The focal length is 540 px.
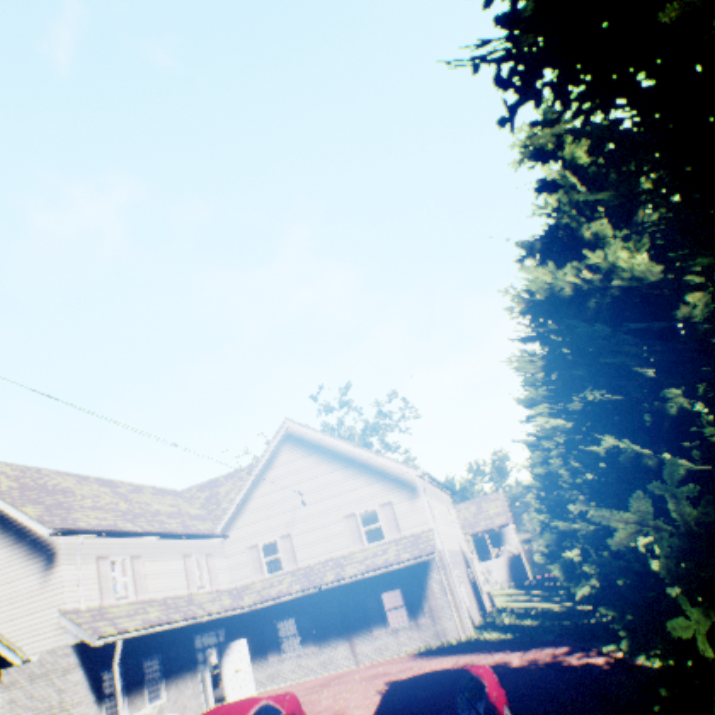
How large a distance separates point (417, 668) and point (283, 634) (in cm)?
1369

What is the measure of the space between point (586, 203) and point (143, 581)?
18546 mm

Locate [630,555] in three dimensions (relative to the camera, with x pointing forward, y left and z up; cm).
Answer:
(398, -198, -146)

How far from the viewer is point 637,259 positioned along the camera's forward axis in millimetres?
8148

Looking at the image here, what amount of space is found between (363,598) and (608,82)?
2193 centimetres

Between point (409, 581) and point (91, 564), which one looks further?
point (409, 581)

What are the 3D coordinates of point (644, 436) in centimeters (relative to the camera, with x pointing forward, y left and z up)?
(834, -428, -122)

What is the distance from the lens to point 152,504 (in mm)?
25283

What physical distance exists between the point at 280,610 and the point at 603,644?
49.4 ft

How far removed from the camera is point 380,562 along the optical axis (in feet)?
72.3

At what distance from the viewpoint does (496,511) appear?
67.3 meters

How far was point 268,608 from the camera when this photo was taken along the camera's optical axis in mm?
23764

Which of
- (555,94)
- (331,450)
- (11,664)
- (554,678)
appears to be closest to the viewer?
(555,94)

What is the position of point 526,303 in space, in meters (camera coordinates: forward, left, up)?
(15.05, -4.50, 1.37)

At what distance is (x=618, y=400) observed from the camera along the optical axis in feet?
28.5

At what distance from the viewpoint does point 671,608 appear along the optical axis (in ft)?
12.5

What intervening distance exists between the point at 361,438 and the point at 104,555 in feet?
118

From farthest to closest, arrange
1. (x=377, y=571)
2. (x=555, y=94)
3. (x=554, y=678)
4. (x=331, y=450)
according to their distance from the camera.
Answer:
(x=331, y=450)
(x=377, y=571)
(x=554, y=678)
(x=555, y=94)

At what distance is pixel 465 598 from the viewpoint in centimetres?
2439

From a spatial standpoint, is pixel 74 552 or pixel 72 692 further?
pixel 74 552

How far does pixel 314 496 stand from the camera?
24.9m

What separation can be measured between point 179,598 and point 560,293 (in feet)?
61.0

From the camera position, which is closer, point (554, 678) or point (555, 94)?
point (555, 94)
